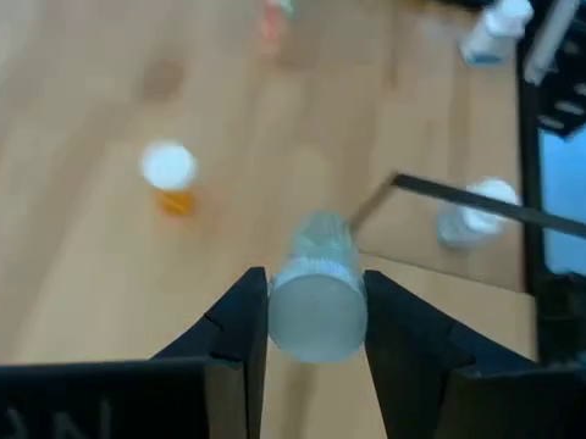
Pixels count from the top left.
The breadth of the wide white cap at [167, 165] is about 47 mm.
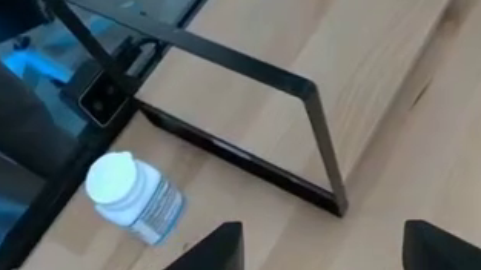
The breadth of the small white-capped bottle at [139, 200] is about 49 mm.
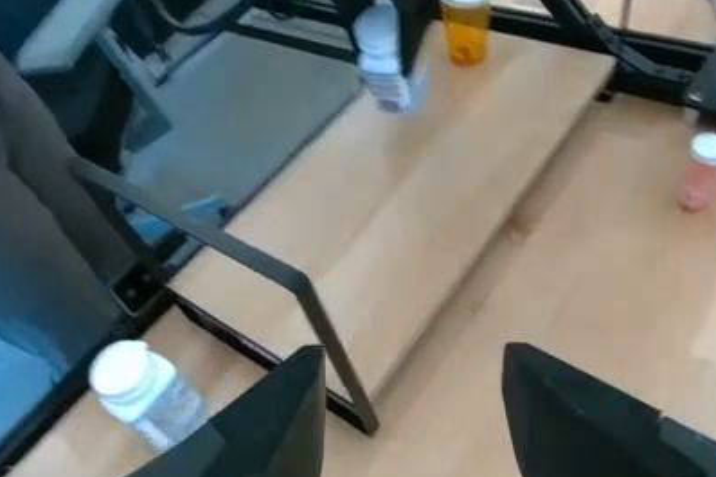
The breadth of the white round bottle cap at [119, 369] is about 42 mm.
